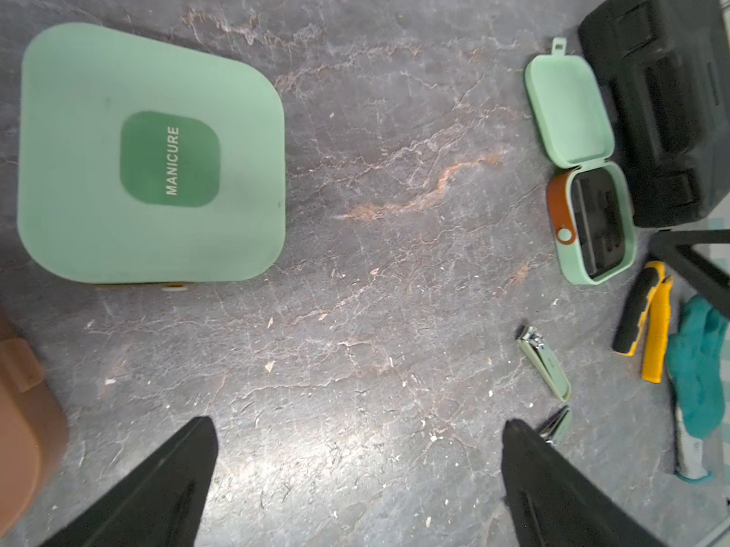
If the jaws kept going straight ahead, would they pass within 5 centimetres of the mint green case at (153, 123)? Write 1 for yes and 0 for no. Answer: 0
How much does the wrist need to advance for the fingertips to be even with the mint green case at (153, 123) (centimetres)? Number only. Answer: 9.2
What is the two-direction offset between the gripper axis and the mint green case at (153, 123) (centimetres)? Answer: left: 9.3 and up: 7.7
